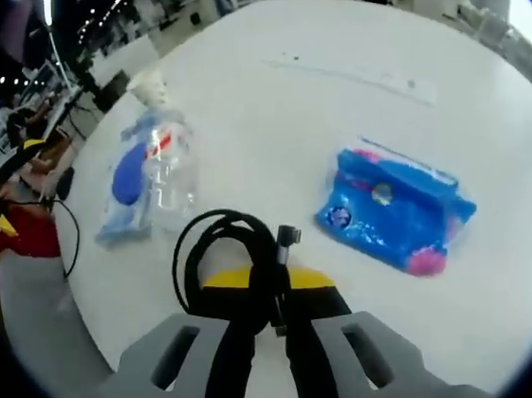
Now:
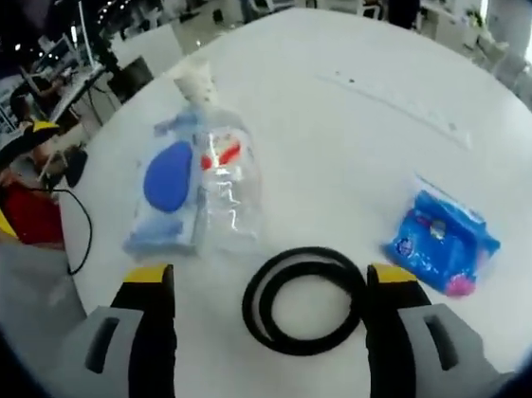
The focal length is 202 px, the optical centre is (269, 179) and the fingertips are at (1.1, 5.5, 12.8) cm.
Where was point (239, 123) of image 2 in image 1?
[180, 118]
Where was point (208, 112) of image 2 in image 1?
[163, 113]
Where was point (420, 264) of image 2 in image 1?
[362, 237]
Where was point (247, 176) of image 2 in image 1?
[182, 164]
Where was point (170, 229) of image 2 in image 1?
[126, 218]
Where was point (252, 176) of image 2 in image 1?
[187, 163]
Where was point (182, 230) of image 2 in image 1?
[134, 217]
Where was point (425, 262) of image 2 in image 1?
[368, 235]
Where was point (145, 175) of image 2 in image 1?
[113, 176]
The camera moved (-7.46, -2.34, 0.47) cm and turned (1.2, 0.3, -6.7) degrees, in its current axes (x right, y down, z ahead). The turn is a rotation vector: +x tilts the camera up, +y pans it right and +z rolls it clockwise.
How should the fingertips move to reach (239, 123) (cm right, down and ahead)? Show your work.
In image 1: (180, 118)
Lens distortion: too large to triangulate
Estimated depth: about 23.9 cm
Right of the camera: about -3.7 cm
Down from the camera: about -6.9 cm
From the fingertips = (right, down, depth) - fingertips = (-3.7, -6.9, 23.9) - (1.1, 5.5, 12.8) = (-4.8, -12.4, 11.1) cm
Would the fingertips close on that exact spot? no
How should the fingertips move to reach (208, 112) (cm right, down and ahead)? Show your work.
In image 1: (163, 113)
Lens distortion: too large to triangulate
Estimated depth: about 30.0 cm
Right of the camera: about -9.8 cm
Down from the camera: about -10.8 cm
From the fingertips = (right, down, depth) - fingertips = (-9.8, -10.8, 30.0) - (1.1, 5.5, 12.8) = (-10.9, -16.3, 17.2) cm
Would the fingertips close on that exact spot? no
